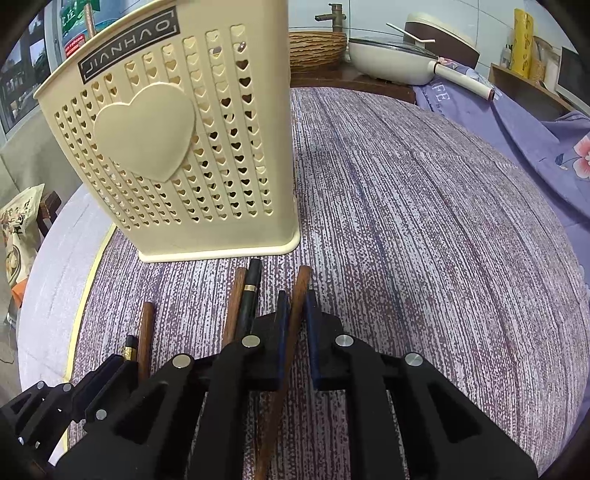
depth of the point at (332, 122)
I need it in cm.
28.6 centimeters
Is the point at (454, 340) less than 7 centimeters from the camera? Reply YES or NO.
NO
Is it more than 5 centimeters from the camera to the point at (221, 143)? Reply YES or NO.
YES
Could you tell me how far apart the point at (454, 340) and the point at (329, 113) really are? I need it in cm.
33.1 centimeters
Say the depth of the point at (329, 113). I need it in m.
0.310 meters
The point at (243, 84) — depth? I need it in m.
0.070 meters
